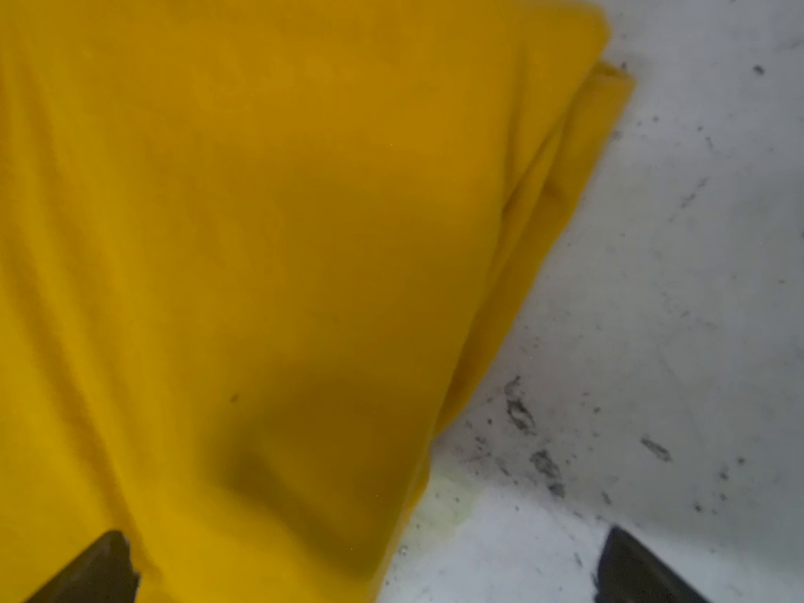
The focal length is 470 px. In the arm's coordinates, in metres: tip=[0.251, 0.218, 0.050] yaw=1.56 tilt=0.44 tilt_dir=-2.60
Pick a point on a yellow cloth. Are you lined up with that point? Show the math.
Yellow cloth: at (163, 171)
Spot straight below the gripper: (372, 520)
Error right in the image ≈ -0.052 m
Error up in the image ≈ 0.073 m
Image right, in the arm's axes = (cos(yaw), sin(yaw)) = (cos(1.56), sin(1.56)) = (0.011, 1.000)
Image up, in the arm's axes = (-sin(yaw), cos(yaw)) = (-1.000, 0.011)
Move = error right * image right + error up * image up = -0.052 * (0.011, 1.000) + 0.073 * (-1.000, 0.011) = (-0.074, -0.051) m
New position = tip + move = (0.251, 0.218) + (-0.074, -0.051) = (0.177, 0.167) m
Distance to move = sqrt((-0.074)^2 + (-0.051)^2) = 0.090 m
Lined up (within 0.02 m)? 0.090 >= 0.02, so no
